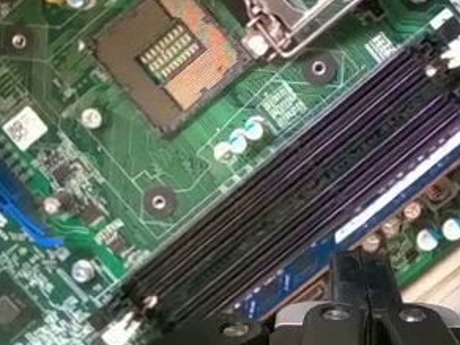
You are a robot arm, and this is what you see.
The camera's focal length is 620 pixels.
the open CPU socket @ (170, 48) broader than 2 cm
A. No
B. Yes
B.
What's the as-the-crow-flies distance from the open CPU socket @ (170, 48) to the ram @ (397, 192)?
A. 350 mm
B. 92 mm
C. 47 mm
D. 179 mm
B.
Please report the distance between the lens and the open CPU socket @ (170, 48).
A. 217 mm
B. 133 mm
A.
